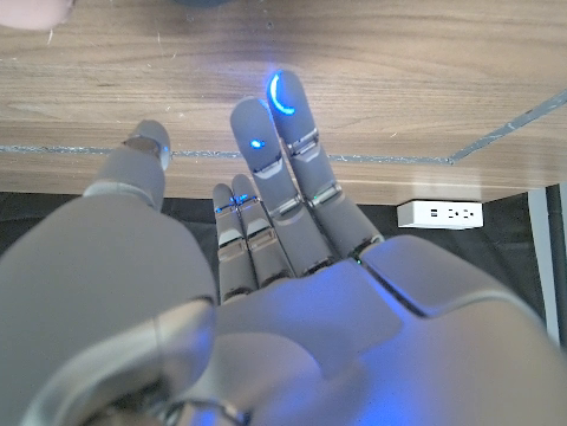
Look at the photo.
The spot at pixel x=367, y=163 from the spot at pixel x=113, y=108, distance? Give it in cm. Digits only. 29.3
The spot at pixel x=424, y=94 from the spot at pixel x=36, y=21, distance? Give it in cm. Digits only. 24.8
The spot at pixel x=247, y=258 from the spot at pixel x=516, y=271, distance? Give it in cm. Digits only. 64.1
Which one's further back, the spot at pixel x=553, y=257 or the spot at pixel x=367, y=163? spot at pixel x=553, y=257
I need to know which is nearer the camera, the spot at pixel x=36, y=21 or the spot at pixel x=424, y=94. spot at pixel x=36, y=21
